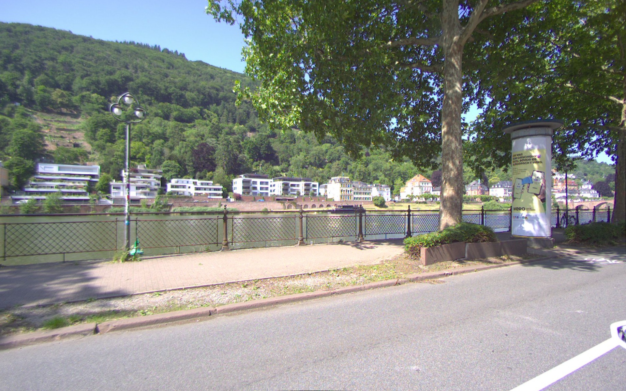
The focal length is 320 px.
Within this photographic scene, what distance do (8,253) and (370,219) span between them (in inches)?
403

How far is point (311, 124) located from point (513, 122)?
7289mm

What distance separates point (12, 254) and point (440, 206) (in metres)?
10.7

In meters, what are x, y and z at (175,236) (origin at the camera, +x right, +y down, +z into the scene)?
(-3.80, 1.01, 8.74)

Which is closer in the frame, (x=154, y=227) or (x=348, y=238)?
(x=154, y=227)

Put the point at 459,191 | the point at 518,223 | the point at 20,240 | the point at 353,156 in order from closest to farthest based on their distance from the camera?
the point at 20,240
the point at 459,191
the point at 353,156
the point at 518,223

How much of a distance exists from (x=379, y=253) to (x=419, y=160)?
10184 millimetres

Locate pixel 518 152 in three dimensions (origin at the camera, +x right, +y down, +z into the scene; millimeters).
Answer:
(7305, -1557, 11557)

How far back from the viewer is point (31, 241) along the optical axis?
7244mm

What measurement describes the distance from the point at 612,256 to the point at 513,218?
3.06 metres

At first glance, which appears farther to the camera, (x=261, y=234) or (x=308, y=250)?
(x=261, y=234)

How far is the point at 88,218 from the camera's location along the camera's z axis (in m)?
7.74

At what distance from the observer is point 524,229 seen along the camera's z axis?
11.4m

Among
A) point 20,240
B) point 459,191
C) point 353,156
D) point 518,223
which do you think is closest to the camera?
point 20,240

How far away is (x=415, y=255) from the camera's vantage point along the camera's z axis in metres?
7.99

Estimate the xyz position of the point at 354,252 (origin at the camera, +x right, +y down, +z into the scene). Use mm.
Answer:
(1087, 1448, 8905)

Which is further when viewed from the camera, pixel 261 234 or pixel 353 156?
pixel 353 156

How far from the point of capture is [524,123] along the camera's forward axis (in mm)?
11494

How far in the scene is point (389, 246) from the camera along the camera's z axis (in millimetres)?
9894

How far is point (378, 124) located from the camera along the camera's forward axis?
9.08 meters

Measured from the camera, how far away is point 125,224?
7.73 m

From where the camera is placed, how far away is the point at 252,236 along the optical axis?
32.2 ft

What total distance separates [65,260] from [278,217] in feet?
17.9
